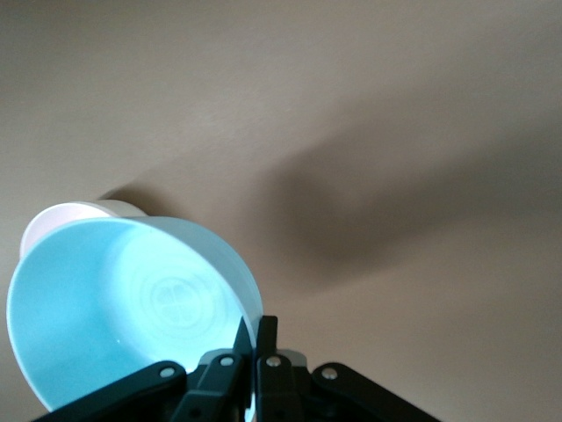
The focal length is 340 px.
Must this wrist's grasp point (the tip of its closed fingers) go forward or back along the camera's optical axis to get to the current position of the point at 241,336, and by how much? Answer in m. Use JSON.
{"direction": "back", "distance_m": 0.025}

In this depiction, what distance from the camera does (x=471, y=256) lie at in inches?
11.05

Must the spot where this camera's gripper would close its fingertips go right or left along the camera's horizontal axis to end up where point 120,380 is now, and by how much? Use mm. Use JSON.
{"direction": "left", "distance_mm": 40}

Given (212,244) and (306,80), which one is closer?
(212,244)

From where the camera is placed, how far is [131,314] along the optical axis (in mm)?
194

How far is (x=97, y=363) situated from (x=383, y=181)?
231 mm

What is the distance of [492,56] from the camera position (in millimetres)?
236

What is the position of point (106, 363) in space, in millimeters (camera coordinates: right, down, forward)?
(-95, 82, 182)

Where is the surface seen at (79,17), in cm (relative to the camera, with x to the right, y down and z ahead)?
(-17.4, -16.6, 28.7)

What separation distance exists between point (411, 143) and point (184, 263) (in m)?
0.191

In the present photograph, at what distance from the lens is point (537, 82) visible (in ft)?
0.768

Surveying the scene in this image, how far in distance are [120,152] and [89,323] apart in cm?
18.3

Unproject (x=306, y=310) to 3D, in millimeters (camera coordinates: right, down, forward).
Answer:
(23, 94, 325)

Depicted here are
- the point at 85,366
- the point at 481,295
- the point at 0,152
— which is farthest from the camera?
the point at 0,152

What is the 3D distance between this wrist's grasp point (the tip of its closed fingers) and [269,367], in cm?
5.0

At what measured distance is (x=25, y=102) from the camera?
31.9 centimetres

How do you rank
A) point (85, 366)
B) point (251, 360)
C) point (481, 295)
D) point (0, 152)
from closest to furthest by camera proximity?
point (251, 360) → point (85, 366) → point (481, 295) → point (0, 152)

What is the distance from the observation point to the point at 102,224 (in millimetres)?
161

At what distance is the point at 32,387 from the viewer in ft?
0.501

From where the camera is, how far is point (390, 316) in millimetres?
310

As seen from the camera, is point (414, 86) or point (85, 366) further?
point (414, 86)

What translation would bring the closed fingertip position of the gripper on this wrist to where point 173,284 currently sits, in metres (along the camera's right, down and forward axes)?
(-0.050, -0.020, 0.025)

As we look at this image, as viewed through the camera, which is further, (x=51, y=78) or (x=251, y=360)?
(x=51, y=78)

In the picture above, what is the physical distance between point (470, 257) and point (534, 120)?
113mm

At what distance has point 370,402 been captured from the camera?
0.096 metres

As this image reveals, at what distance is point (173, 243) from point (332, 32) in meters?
0.193

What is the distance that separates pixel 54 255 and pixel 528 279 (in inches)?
13.09
